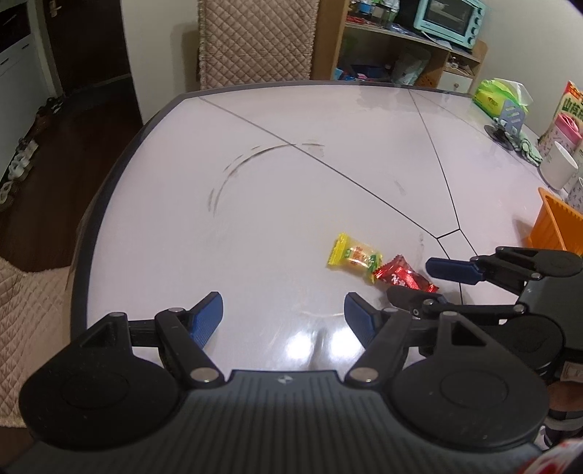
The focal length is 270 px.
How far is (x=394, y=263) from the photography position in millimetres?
221

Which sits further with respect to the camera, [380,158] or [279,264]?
[380,158]

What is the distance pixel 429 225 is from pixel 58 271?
0.789 m

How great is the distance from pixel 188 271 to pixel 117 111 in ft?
6.782

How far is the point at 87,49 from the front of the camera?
1552mm

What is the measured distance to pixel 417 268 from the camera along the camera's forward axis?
0.237 metres

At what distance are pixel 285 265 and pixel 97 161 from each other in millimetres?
1613

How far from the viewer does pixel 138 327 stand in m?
0.087

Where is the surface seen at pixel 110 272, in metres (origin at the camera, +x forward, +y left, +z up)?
(0.206, 0.155, -0.038)

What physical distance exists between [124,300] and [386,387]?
211 millimetres

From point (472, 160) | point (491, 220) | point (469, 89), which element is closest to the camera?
point (491, 220)

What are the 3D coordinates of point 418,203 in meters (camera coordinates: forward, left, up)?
(0.288, -0.155, 0.032)

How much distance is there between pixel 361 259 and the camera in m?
0.223

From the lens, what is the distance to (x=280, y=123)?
35.1 centimetres

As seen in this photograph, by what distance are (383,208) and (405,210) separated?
2.7 centimetres

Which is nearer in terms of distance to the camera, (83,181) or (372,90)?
(372,90)

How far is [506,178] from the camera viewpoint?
0.359 metres

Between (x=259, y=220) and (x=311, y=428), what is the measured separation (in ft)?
0.714

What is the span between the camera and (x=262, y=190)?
0.276m

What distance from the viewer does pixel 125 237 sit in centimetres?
22.8

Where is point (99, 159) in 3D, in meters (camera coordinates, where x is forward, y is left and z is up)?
(1.317, 1.109, 0.427)

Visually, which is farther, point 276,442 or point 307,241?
point 307,241

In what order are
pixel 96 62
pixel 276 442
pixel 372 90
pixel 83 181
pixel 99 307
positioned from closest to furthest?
pixel 276 442 < pixel 99 307 < pixel 372 90 < pixel 83 181 < pixel 96 62
